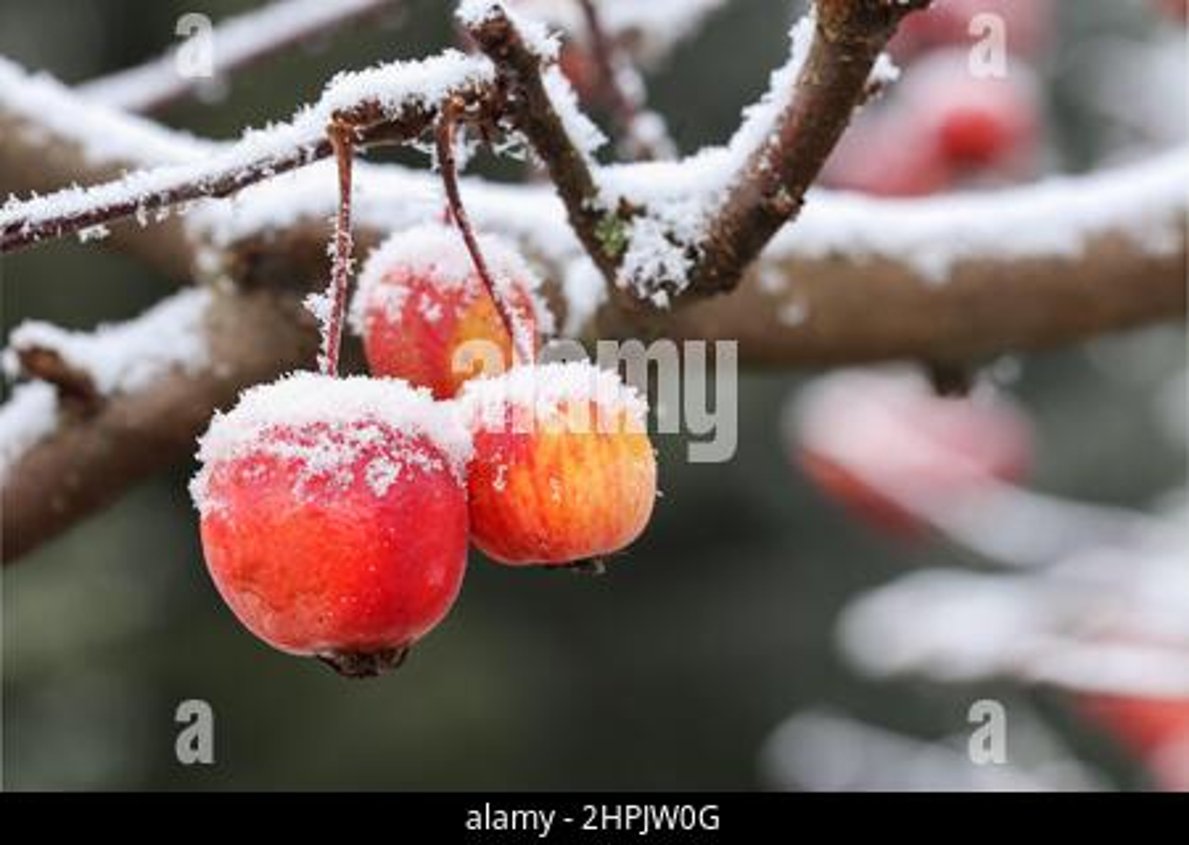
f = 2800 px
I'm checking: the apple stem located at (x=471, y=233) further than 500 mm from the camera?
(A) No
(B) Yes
(A)
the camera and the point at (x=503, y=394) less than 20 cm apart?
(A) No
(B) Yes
(A)
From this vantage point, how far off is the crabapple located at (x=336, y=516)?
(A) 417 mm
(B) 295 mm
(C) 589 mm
(B)
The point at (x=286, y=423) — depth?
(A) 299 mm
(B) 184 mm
(A)
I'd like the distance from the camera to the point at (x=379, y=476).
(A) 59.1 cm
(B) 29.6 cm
(B)
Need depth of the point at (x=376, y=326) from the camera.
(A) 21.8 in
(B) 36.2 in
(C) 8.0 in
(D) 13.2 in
(D)
